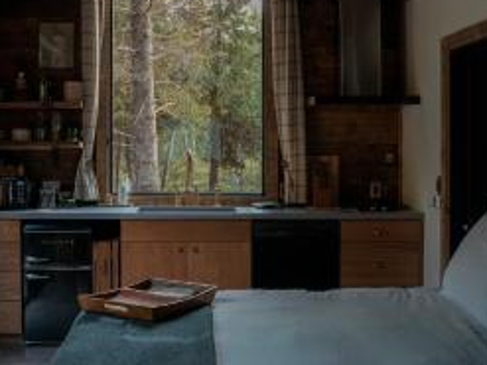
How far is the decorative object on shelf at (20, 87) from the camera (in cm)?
554.3
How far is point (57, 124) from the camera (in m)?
5.484
